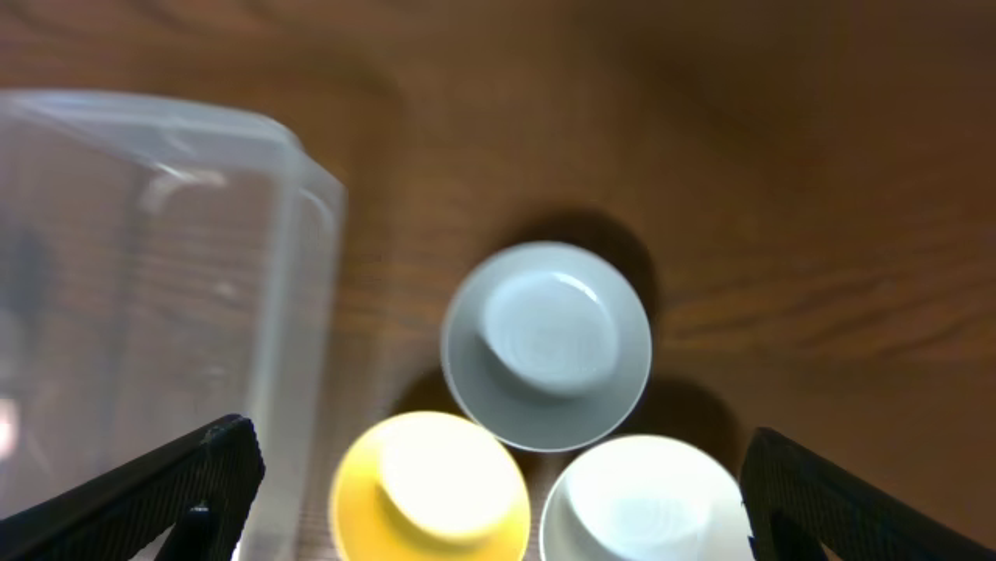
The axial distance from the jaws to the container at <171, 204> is 28.7 cm.
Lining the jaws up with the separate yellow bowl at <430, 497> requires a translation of 4.4 cm left and 20.5 cm down.
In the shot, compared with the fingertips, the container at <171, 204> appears higher.
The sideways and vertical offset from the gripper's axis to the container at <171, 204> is 24.0 cm left and 3.4 cm down.
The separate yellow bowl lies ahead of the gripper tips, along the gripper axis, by 17.6 cm.
